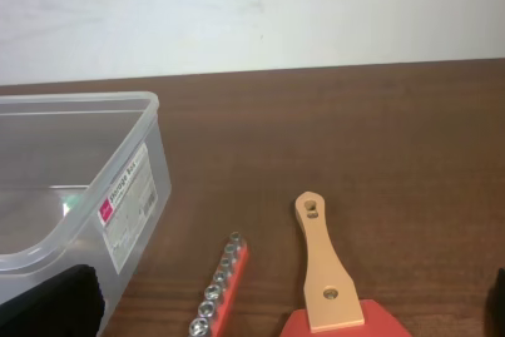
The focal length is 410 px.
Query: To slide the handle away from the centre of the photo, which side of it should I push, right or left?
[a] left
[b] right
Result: [a] left
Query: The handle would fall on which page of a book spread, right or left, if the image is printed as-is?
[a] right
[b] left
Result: [a] right
